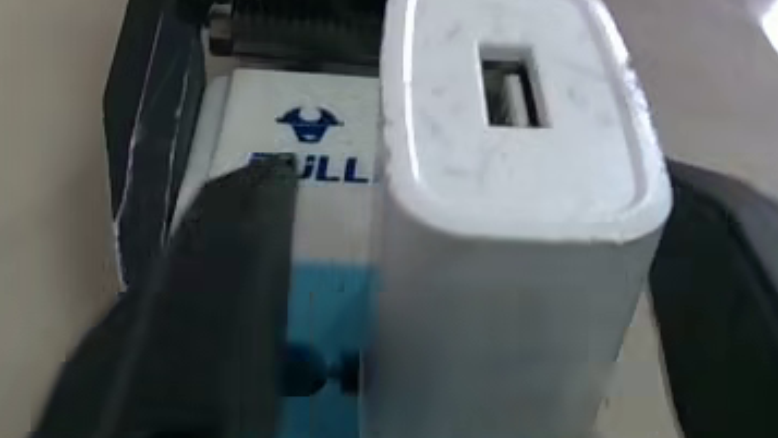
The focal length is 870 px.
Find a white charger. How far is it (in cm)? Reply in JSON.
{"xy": [521, 162], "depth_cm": 7.7}
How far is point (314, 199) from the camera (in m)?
0.126
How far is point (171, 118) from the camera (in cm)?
13.6
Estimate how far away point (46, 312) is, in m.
0.151
